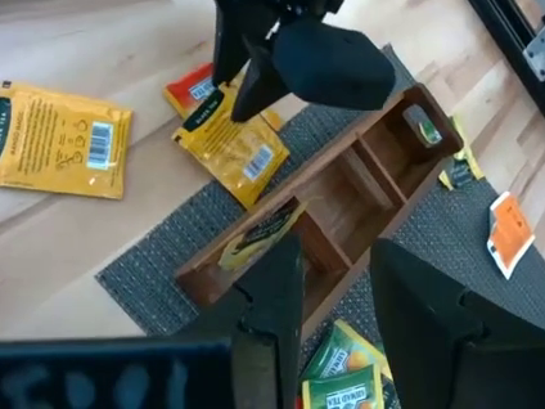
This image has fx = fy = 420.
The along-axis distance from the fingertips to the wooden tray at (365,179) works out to 0.239 meters.
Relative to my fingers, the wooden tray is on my right.
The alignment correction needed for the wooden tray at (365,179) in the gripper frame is 0.041 meters right and 0.065 meters down.
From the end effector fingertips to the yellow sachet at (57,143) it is 0.216 meters.
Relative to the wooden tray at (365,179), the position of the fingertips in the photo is lower.
